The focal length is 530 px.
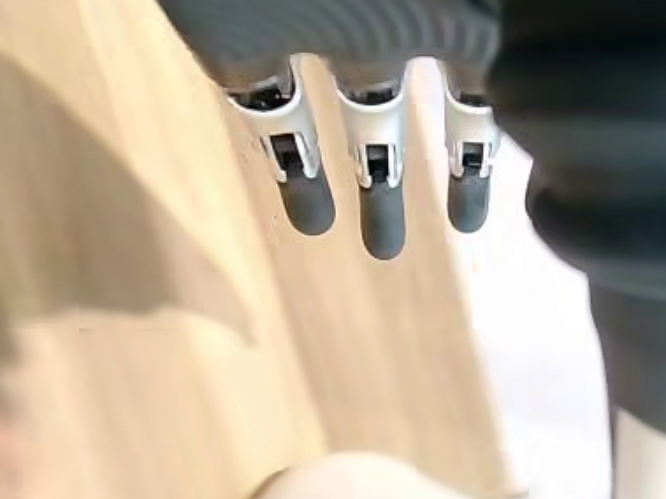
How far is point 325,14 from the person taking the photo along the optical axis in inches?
2.90

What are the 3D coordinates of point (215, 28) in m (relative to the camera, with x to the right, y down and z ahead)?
(-0.015, -0.028, 0.078)

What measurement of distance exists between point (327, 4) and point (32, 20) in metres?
0.063

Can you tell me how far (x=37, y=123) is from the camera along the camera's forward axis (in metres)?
0.103

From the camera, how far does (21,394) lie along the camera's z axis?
8.3 centimetres

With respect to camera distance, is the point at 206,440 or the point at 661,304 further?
the point at 206,440

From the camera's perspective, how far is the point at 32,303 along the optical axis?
0.296 feet

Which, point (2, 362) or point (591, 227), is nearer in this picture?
point (591, 227)

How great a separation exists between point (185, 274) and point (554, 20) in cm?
10.7

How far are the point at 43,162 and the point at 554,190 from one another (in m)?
0.085

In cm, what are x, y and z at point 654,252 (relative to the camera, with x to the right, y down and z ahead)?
(3.0, 0.0, 4.5)

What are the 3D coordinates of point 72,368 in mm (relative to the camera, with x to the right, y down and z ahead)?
(-41, 20, 93)

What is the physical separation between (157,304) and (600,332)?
3.64 inches

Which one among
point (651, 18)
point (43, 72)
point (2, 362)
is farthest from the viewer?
point (43, 72)

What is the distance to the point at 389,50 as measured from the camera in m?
0.079

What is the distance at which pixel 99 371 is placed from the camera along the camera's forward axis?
0.325 ft

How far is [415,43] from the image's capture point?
0.075 m

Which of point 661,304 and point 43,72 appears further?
point 43,72

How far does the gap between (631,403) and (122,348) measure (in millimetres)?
88

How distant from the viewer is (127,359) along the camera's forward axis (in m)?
0.107

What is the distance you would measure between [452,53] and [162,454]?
9.2 centimetres

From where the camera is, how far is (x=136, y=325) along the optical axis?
0.112m

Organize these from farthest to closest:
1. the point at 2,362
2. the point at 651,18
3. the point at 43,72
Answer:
the point at 43,72, the point at 2,362, the point at 651,18
